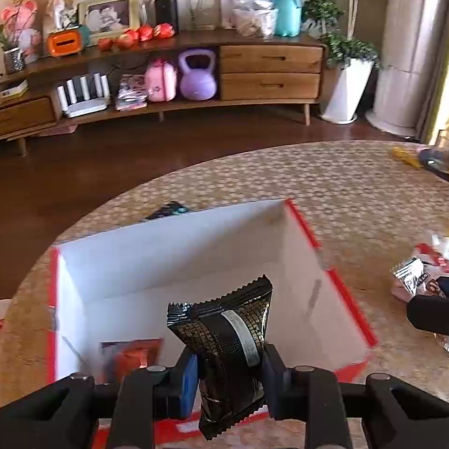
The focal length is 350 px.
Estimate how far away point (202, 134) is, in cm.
166.5
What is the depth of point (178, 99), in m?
1.59
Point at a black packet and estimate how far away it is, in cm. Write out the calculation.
Position in the image: (224, 329)
Opposite edges: (217, 298), (251, 413)
Span in the image = sqrt((251 - 217)**2 + (413 - 298)**2) = 120 px
Real span ~ 5.3 cm
Distance = focal length * real span / span in the image = 350 * 5.3 / 120 = 15.5 cm
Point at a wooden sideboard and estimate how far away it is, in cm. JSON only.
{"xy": [255, 71], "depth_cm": 147.3}
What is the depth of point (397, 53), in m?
1.41
